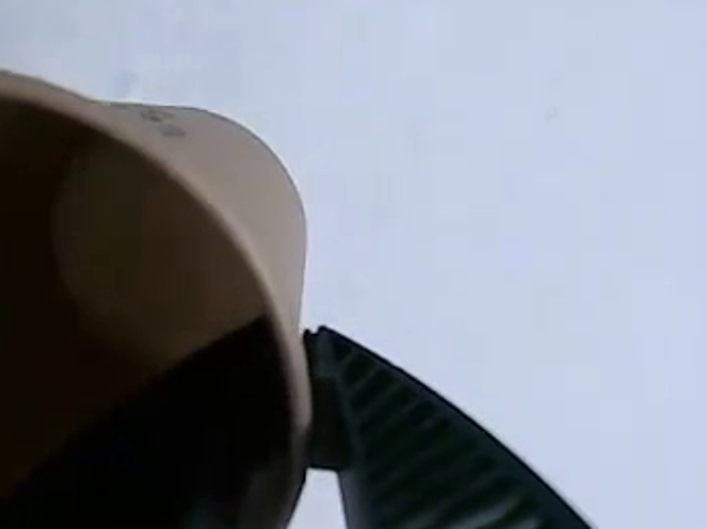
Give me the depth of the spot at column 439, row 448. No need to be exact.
~4 inches.
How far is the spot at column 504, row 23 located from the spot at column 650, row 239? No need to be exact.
~4 inches.
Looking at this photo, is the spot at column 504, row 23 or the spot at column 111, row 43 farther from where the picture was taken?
The spot at column 504, row 23.
